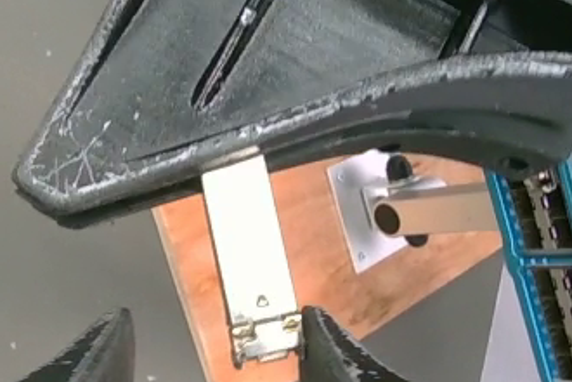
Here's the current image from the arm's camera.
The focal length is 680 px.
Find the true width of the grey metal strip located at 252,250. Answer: 0.013 meters.
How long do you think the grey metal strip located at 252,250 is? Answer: 0.039 meters.
